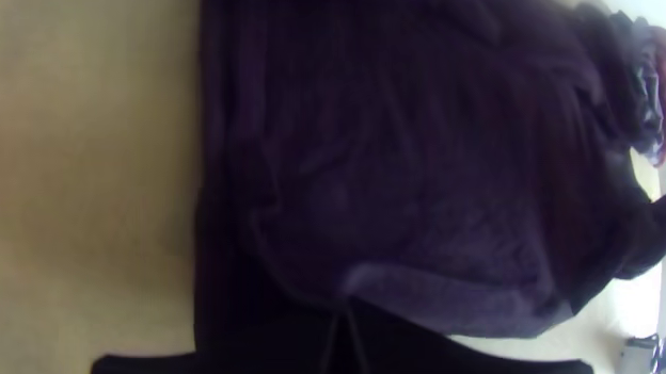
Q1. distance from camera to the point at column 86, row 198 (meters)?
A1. 0.133 meters

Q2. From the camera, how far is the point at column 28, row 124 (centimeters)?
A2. 12.1 centimeters

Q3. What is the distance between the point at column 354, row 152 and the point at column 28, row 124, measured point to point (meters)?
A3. 0.159 meters

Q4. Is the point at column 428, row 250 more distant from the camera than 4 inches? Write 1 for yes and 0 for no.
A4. 1

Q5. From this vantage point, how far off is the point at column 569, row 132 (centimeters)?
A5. 29.8 centimeters

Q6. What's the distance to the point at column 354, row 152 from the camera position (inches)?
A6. 7.1 inches

